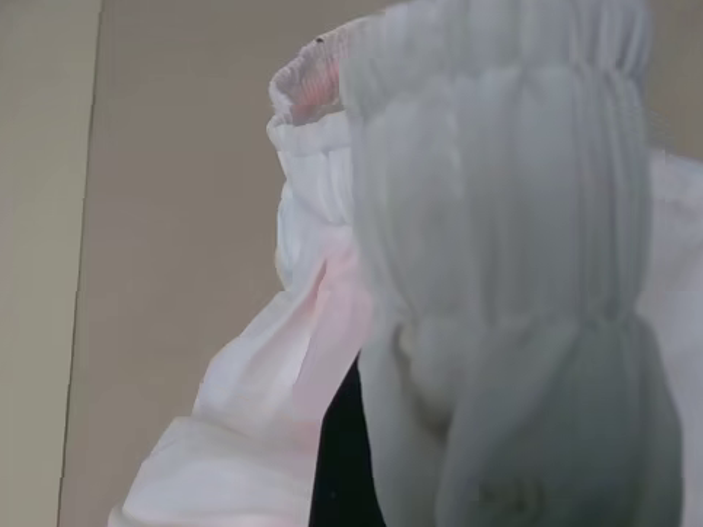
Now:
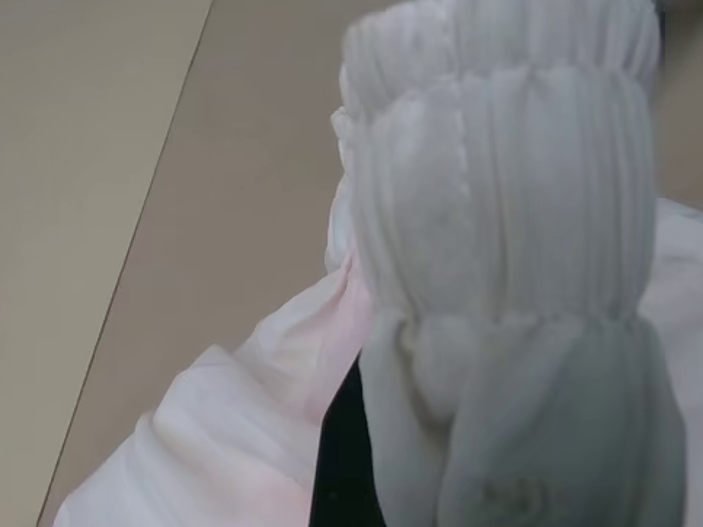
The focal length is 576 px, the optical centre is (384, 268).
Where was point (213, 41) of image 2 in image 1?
[119, 68]
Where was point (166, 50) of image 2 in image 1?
[73, 87]
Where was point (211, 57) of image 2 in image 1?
[121, 86]
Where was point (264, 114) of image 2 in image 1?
[187, 137]
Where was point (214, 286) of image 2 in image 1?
[173, 333]
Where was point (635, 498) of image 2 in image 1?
on the gripper
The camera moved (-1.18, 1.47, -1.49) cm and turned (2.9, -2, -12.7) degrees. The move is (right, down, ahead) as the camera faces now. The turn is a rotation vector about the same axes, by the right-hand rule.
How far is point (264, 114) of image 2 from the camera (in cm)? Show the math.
Same point in image 1: (187, 137)
Lens distortion: small
With the camera's turn undone = (187, 137) rotated by (-2.9, 2, 12.7) degrees = (241, 131)
Parallax in x = 241 - 264 = -23 px
Pixels from centre = 241 - 384 = -143 px
Depth = (focal length × move right - pixels from centre × move ahead) / parallax = (576 × (-1.18) - (-143) × (-1.49)) / (-23) = (-679.68 - 213.07) / (-23) = -892.75 / (-23) = 38.8 cm
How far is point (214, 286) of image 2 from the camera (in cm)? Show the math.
Same point in image 1: (173, 333)
Lens distortion: small
With the camera's turn undone = (173, 333) rotated by (-2.9, 2, 12.7) degrees = (182, 316)
Parallax in x = 182 - 214 = -32 px
Pixels from centre = 182 - 384 = -202 px
Depth = (focal length × move right - pixels from centre × move ahead) / parallax = (576 × (-1.18) - (-202) × (-1.49)) / (-32) = (-679.68 - 300.98) / (-32) = -980.66 / (-32) = 30.6 cm
